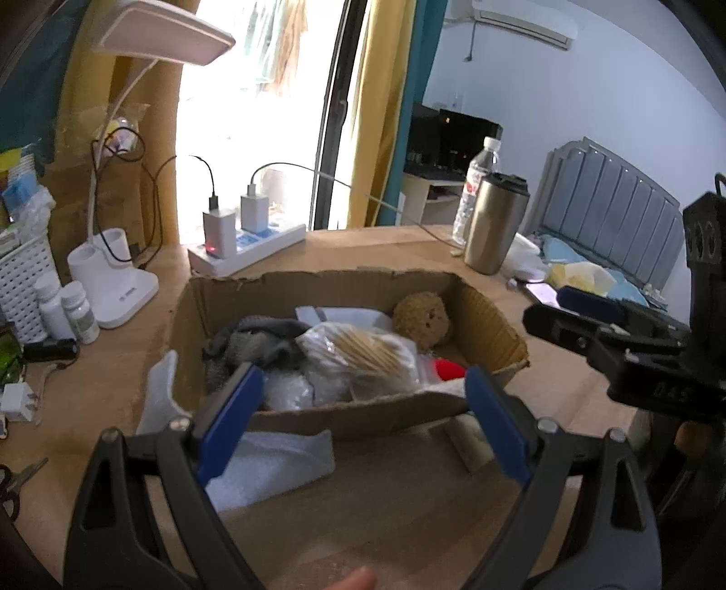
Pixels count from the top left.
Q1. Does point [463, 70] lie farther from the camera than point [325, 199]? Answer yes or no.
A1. Yes

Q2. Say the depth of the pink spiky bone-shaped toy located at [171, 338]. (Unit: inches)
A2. I don't see the pink spiky bone-shaped toy anywhere in the frame.

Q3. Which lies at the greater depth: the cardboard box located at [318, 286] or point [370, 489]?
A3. The cardboard box located at [318, 286]

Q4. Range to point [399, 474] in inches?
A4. 6.5 inches

